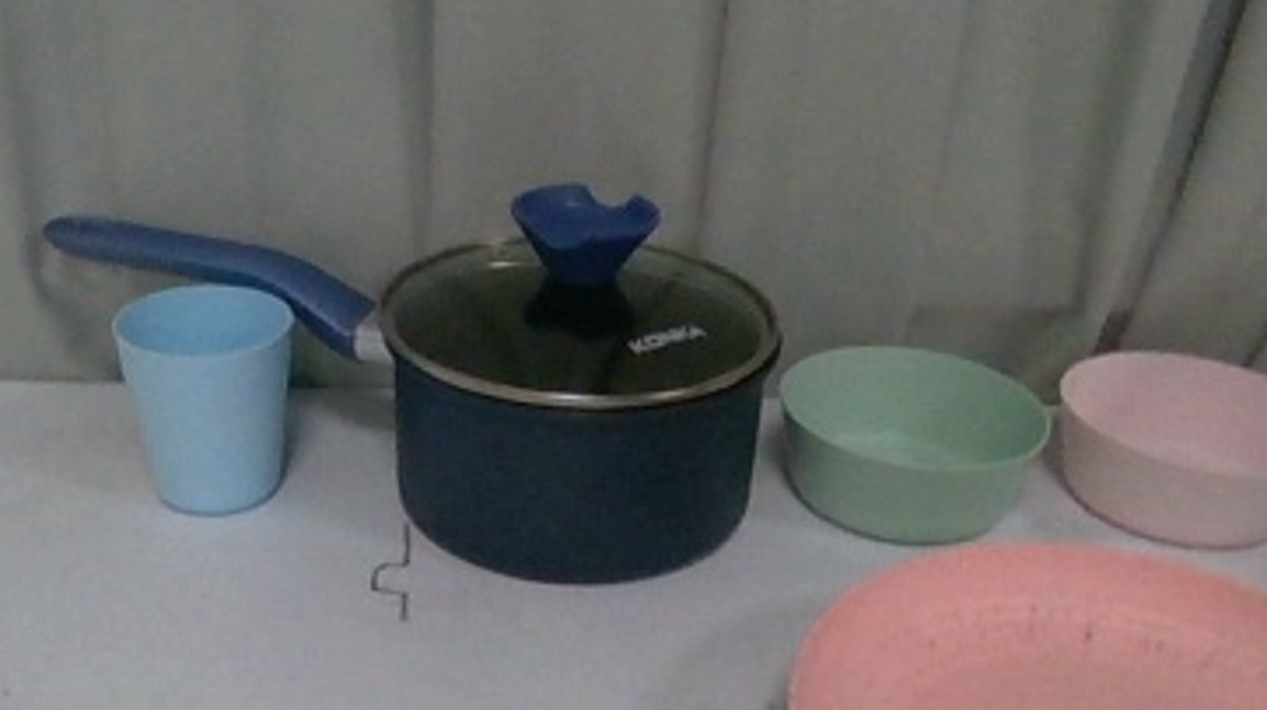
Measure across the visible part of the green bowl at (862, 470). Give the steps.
True span ~ 11.2 cm
Endpoints: (785, 444), (1041, 444)
Apparent span = 1041 - 785 = 256 px
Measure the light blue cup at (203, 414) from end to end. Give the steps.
True span ~ 10.3 cm
Endpoints: (203, 285), (203, 512)
Apparent span = 512 - 285 = 227 px
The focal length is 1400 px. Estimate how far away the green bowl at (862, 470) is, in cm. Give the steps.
Depth = focal length * true span / apparent span = 1400 * 11.2 / 256 = 61.2 cm
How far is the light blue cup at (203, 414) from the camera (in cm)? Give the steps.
Depth = focal length * true span / apparent span = 1400 * 10.3 / 227 = 63.5 cm
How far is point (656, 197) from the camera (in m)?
0.650
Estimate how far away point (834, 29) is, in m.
0.603
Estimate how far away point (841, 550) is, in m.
0.605
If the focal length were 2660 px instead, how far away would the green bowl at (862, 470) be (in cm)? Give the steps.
Depth = focal length * true span / apparent span = 2660 * 11.2 / 256 = 116.4 cm
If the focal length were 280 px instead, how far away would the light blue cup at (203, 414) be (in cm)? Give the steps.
Depth = focal length * true span / apparent span = 280 * 10.3 / 227 = 12.7 cm
